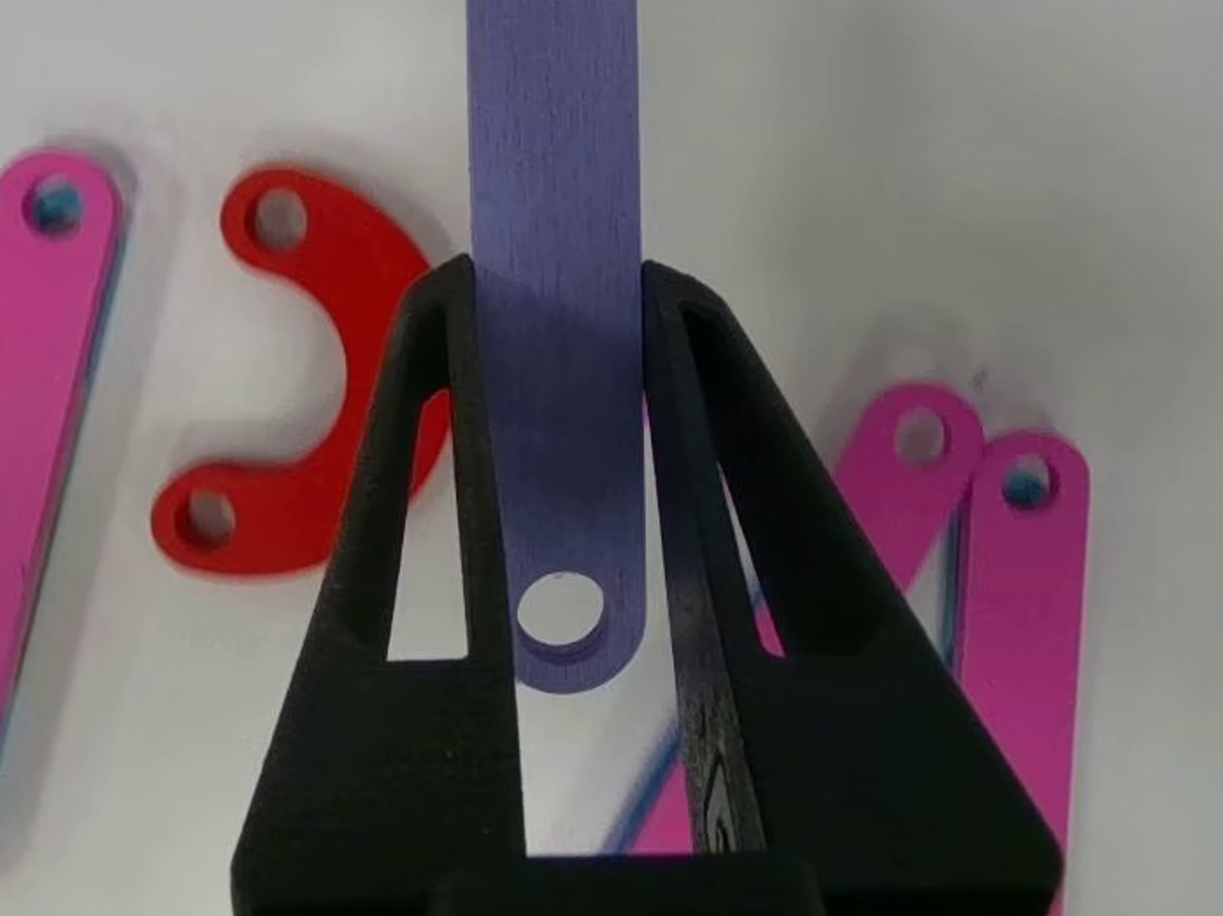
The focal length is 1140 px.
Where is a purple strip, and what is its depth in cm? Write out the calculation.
Location: (550, 42)
Endpoints: (477, 280), (639, 277)
Apparent size = sqrt((639 - 477)^2 + (280 - 277)^2) = 162 px
True size: about 1.7 cm
Depth = focal length * true size / apparent size = 1140 * 1.7 / 162 = 12.0 cm
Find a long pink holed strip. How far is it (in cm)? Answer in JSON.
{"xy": [58, 209], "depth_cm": 18.6}
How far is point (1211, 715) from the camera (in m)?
0.202
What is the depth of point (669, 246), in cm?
19.3
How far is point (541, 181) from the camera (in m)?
0.120
